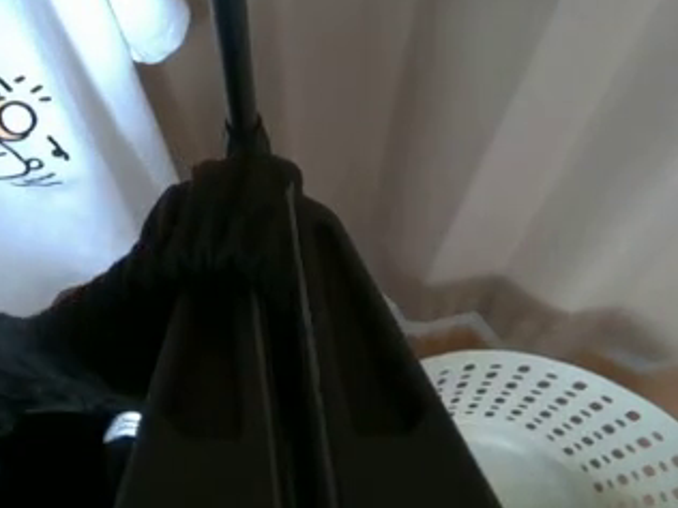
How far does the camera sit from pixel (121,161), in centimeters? about 71.3 centimeters
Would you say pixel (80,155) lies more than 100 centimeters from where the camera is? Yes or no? no
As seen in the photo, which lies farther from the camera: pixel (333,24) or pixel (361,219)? pixel (361,219)
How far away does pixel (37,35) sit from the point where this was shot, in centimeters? about 53.5 centimeters
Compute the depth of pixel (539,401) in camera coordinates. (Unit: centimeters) about 104.8 centimeters
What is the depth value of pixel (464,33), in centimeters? about 70.9 centimeters
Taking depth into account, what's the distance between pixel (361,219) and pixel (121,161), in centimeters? about 47.4 centimeters
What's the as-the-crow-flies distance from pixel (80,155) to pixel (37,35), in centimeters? about 14.7 centimeters
